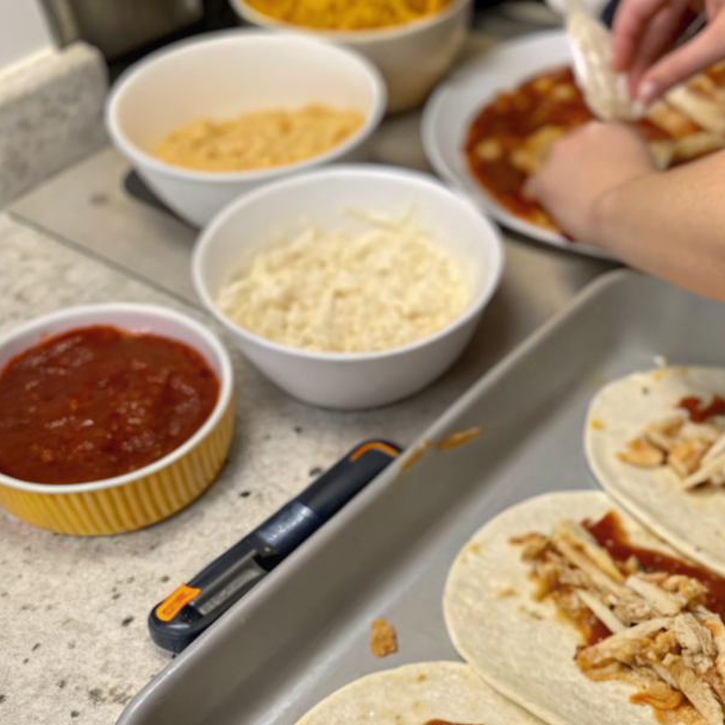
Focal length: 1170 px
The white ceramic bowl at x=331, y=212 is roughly 15.3 centimetres across.
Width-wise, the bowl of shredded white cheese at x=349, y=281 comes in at 15.3 centimetres.
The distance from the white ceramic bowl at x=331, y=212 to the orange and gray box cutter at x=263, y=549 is 21.1 centimetres.
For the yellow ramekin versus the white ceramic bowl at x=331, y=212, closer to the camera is the yellow ramekin.
